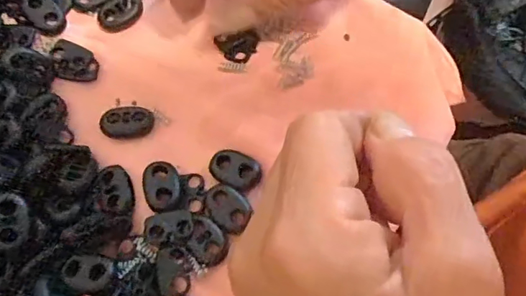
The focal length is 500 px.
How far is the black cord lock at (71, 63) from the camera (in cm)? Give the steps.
Endpoints: (53, 62), (98, 62)
Real size: about 2.0 cm
Size in pixels = 98 - 53 = 45 px
Distance from the camera = focal length * real size / size in pixels = 500 * 2.0 / 45 = 22.2 cm
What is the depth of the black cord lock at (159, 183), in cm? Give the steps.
Endpoints: (161, 161), (161, 212)
Real size: about 2.1 cm
Size in pixels = 212 - 161 = 51 px
Distance from the camera = focal length * real size / size in pixels = 500 * 2.1 / 51 = 20.6 cm
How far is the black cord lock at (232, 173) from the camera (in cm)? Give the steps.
Endpoints: (211, 158), (260, 180)
Real size: about 2.2 cm
Size in pixels = sqrt((260 - 211)^2 + (180 - 158)^2) = 54 px
Distance from the camera = focal length * real size / size in pixels = 500 * 2.2 / 54 = 20.4 cm
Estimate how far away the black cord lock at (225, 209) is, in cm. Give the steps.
Endpoints: (206, 191), (247, 224)
Real size: about 2.1 cm
Size in pixels = sqrt((247 - 206)^2 + (224 - 191)^2) = 53 px
Distance from the camera = focal length * real size / size in pixels = 500 * 2.1 / 53 = 19.8 cm
